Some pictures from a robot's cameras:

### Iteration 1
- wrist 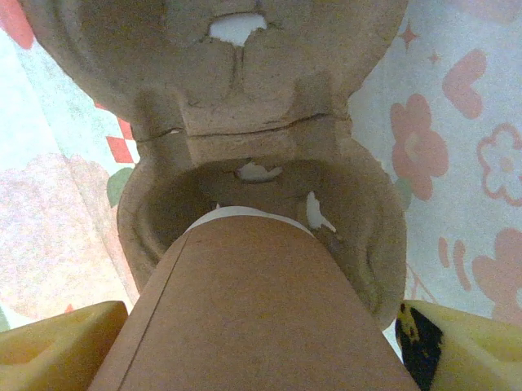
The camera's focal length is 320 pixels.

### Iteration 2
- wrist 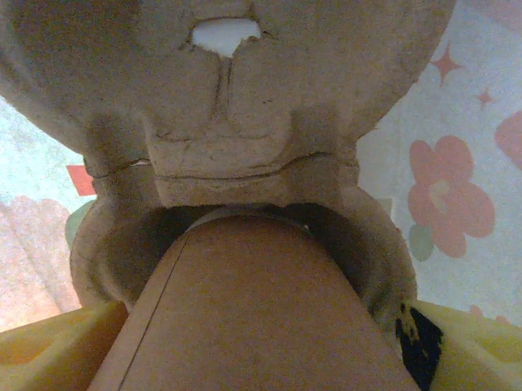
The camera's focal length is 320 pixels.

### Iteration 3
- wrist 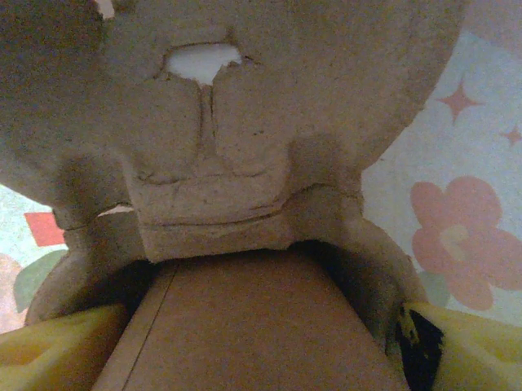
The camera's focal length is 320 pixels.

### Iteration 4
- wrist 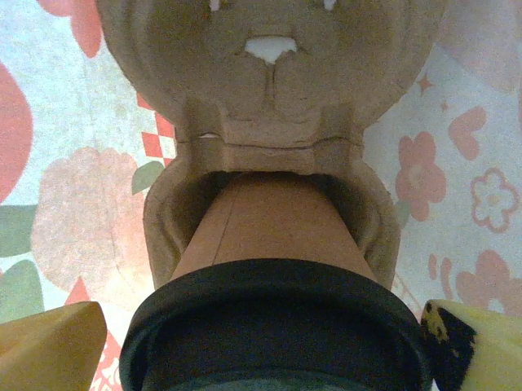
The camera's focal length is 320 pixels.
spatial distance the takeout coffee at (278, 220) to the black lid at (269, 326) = 4.0 centimeters
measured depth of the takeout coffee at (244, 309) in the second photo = 6.9 centimeters
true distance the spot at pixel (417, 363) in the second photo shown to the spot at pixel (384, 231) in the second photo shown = 3.5 centimeters
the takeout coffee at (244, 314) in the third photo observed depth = 6.8 centimeters
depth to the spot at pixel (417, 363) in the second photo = 8.2 centimeters
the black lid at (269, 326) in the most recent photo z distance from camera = 7.2 centimeters
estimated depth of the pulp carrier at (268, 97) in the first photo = 12.2 centimeters
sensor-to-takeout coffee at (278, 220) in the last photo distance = 10.6 centimeters
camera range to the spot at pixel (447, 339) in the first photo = 6.9 centimeters
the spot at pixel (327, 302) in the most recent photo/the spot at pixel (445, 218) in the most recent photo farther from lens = the spot at pixel (445, 218) in the most recent photo
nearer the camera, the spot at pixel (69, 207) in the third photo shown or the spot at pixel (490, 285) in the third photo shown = the spot at pixel (69, 207) in the third photo shown
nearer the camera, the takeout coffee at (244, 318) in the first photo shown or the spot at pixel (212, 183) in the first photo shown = the takeout coffee at (244, 318) in the first photo shown
